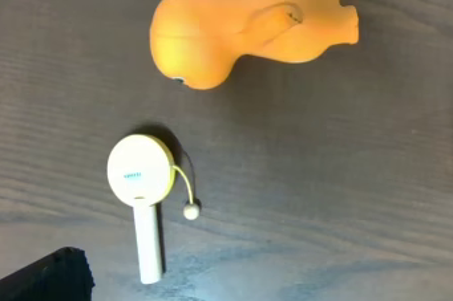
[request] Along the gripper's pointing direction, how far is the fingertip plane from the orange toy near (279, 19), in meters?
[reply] Approximately 0.188 meters
